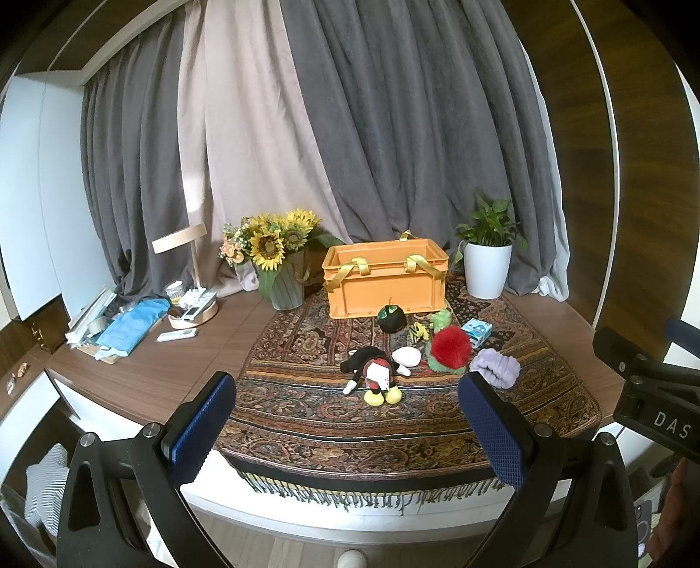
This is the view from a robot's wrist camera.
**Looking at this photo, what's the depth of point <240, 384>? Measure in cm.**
I'd estimate 47.8 cm.

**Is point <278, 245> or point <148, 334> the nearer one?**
Point <278, 245> is nearer the lens.

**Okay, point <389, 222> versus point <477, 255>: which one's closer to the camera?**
Point <477, 255> is closer to the camera.

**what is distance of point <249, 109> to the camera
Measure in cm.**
Close to 63.9 cm.

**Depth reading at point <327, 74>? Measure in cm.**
Depth: 56.2 cm.

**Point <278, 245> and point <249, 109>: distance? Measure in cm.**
About 47.9 cm apart.

